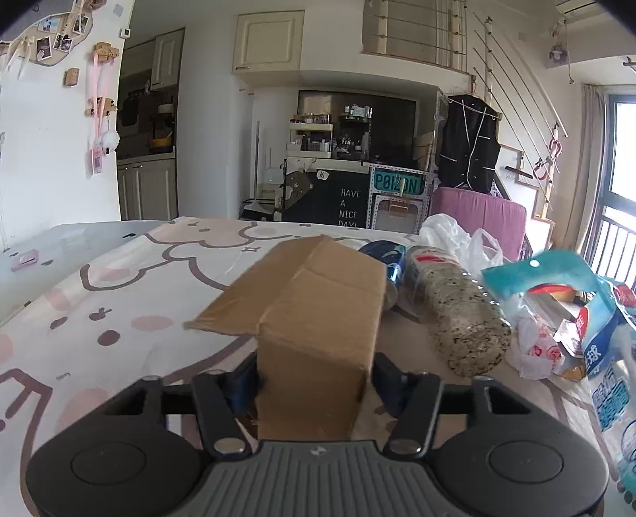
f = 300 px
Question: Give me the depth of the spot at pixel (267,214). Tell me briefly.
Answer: The spot at pixel (267,214) appears at a camera distance of 2.334 m.

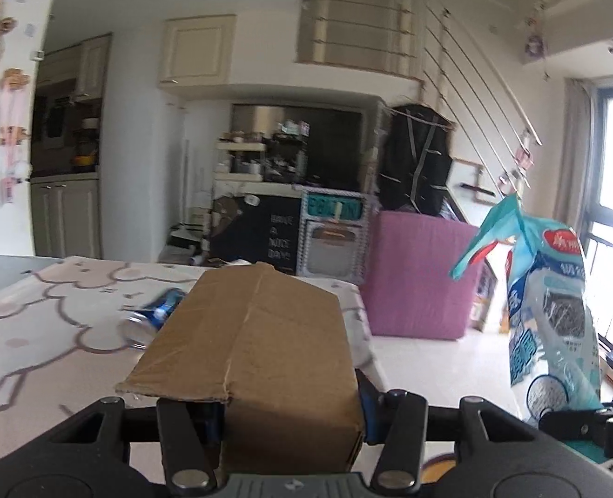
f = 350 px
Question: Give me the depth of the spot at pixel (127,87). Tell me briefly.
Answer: The spot at pixel (127,87) appears at a camera distance of 1.979 m.

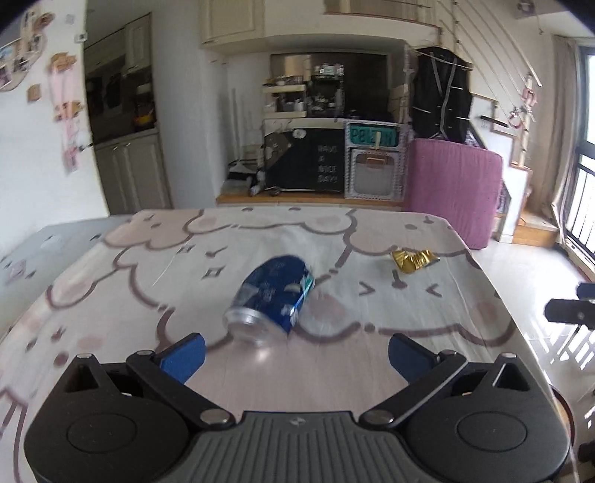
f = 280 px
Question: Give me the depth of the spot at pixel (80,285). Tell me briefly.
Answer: The spot at pixel (80,285) appears at a camera distance of 0.366 m.

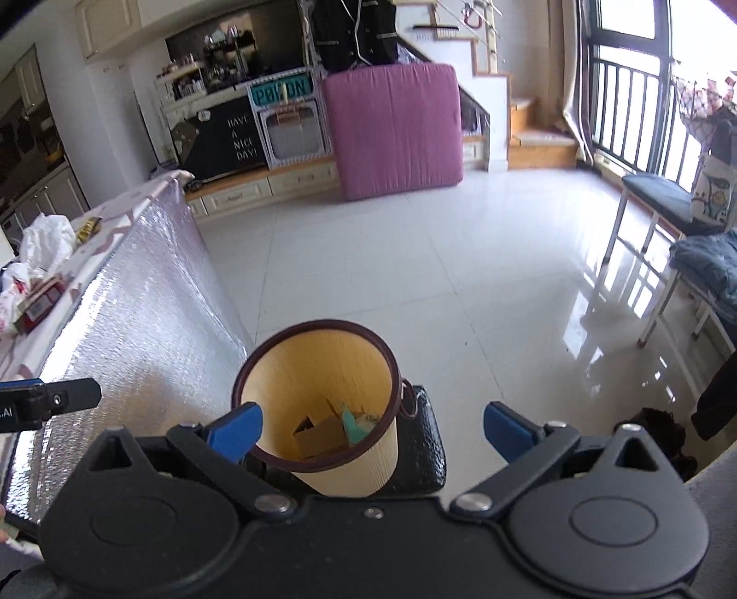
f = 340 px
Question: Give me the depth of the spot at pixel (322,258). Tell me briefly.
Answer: The spot at pixel (322,258) appears at a camera distance of 1.601 m.

